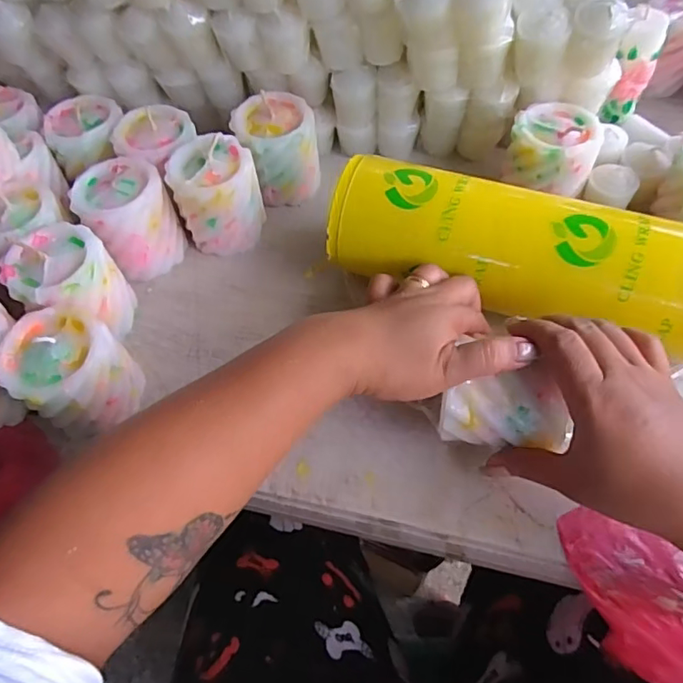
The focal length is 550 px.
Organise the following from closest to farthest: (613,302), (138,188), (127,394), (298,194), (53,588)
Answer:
1. (53,588)
2. (613,302)
3. (127,394)
4. (138,188)
5. (298,194)

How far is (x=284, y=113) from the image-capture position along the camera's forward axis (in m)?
0.458

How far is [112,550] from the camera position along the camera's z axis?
24.2cm

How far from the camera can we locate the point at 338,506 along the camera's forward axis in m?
0.354

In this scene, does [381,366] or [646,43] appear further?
[646,43]

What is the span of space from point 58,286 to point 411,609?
849 millimetres

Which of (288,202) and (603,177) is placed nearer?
(603,177)

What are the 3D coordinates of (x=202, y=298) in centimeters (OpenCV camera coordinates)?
(-11.3, -3.5, 44.5)

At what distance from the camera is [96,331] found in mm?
343

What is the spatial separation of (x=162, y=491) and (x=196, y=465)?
0.019 meters

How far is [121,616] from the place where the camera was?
25.2 cm

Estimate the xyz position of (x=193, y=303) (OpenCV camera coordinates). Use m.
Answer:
(-0.120, -0.030, 0.442)

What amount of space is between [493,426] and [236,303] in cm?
22.5

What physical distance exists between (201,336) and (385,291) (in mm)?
151

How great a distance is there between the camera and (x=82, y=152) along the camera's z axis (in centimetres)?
46.1

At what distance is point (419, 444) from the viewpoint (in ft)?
1.196

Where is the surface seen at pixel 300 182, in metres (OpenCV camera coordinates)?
(-0.036, -0.140, 0.481)

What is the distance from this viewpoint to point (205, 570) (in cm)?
49.7

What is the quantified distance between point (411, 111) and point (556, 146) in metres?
0.130

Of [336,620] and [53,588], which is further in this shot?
[336,620]

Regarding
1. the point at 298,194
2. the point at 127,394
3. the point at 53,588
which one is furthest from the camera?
the point at 298,194

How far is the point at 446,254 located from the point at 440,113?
0.170 metres

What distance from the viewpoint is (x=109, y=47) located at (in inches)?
17.89
